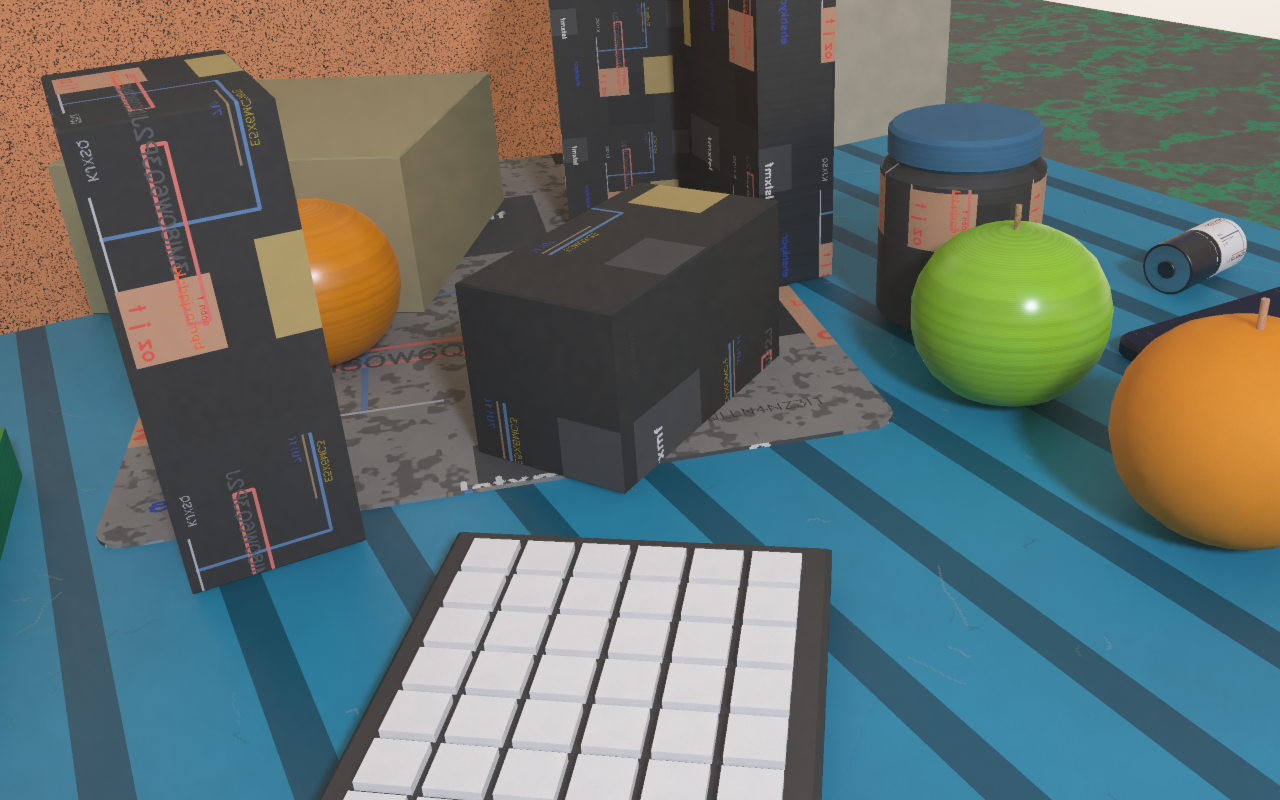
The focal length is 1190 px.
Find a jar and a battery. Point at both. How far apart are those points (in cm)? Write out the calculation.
Jar: pixel (950, 187), depth ≈ 51.6 cm
Battery: pixel (1194, 256), depth ≈ 57.2 cm
Gap across the image ≈ 13.5 cm
Depth gap = 57.2 - 51.6 = 5.6 cm
Distance = √(gap across the image² + depth gap²) = √(13.5² + 5.6²) = 14.6 cm
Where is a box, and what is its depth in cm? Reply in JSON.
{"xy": [621, 331], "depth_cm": 42.4}
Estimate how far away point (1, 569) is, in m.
0.437
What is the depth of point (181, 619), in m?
0.403
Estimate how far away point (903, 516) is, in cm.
43.1
